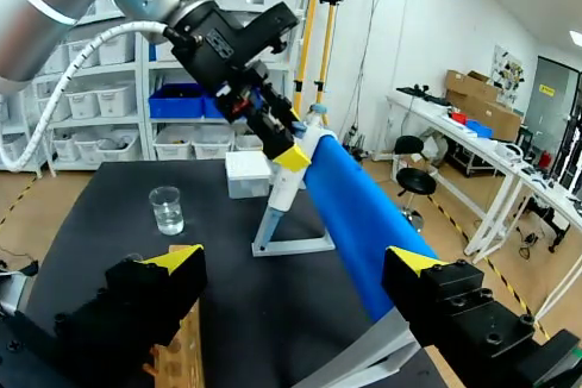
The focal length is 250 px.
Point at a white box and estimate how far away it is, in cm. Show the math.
Position in the image: (248, 171)
Edge pixels: (227, 176), (270, 171)
Span in pixels = sqrt((270 - 227)^2 + (176 - 171)^2) = 43 px
True span: about 10.3 cm
Distance = focal length * true span / span in pixels = 250 * 10.3 / 43 = 59.9 cm
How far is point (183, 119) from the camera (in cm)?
169.9
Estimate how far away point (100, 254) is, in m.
0.362
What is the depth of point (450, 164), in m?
2.890
